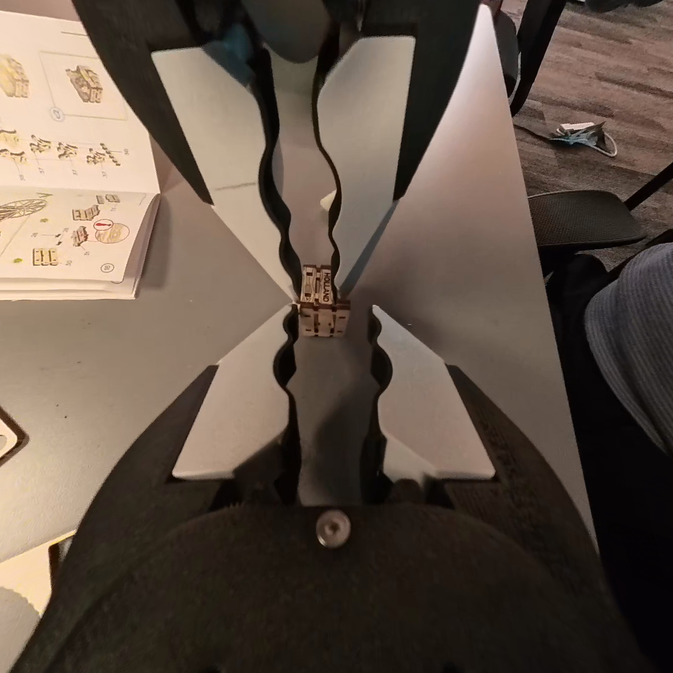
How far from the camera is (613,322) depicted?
0.272 metres

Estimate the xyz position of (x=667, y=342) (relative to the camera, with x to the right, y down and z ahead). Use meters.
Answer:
(0.261, 0.005, 0.222)

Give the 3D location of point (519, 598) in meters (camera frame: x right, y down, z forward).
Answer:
(0.028, 0.039, 0.043)

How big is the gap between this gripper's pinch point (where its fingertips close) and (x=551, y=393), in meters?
0.146

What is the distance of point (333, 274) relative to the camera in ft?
0.422

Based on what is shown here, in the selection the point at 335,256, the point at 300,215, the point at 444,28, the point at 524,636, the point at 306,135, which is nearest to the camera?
the point at 524,636

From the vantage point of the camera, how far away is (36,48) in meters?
0.164

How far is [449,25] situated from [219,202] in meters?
0.081

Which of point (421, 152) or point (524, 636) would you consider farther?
point (421, 152)

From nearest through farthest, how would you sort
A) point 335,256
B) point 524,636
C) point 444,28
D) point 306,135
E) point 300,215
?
1. point 524,636
2. point 444,28
3. point 335,256
4. point 300,215
5. point 306,135

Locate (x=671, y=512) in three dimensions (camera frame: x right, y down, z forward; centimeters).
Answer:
(24.8, 13.1, 20.9)

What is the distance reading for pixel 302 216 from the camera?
0.699ft

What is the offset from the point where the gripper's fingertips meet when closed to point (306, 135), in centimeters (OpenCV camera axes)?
(-2.7, -16.5, 10.1)

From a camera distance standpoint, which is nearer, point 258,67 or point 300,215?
point 258,67

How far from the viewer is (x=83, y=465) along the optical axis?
13.2cm

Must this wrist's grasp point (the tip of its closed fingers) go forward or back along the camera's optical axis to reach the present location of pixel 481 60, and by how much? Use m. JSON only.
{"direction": "forward", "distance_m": 0.204}

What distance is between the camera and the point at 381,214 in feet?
0.340

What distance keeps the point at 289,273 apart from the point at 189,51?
72mm

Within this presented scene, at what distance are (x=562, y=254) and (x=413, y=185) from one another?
0.871ft

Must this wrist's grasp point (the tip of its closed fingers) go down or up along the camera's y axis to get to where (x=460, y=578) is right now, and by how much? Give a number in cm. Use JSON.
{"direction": "down", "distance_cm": 5.3}

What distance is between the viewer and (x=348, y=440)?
5.94 inches

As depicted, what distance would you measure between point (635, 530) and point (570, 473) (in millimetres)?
139

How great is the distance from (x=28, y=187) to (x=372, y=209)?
9.67 inches

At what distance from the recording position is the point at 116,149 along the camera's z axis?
0.624 feet

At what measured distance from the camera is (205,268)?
18.4cm

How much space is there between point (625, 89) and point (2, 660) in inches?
133.53

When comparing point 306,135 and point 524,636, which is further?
point 306,135
